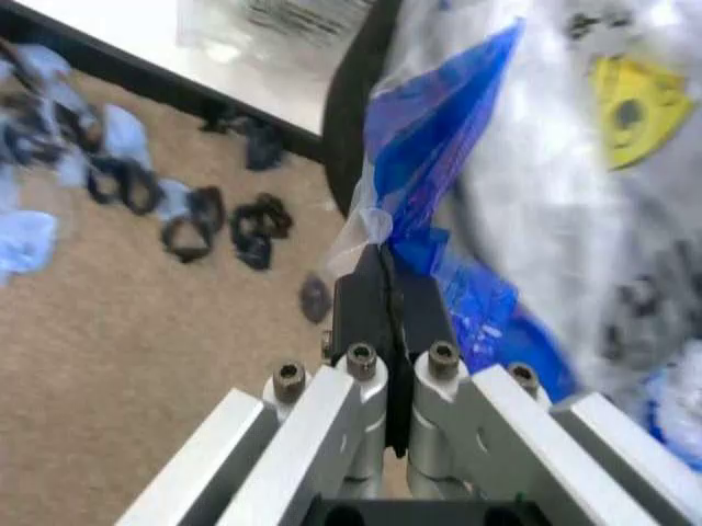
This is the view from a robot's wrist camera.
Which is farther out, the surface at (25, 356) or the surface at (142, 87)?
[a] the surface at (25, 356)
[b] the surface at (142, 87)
[b]
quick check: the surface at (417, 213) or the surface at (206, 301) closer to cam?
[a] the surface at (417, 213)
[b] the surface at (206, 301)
[a]
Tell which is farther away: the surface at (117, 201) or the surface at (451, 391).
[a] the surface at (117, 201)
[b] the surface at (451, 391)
[a]
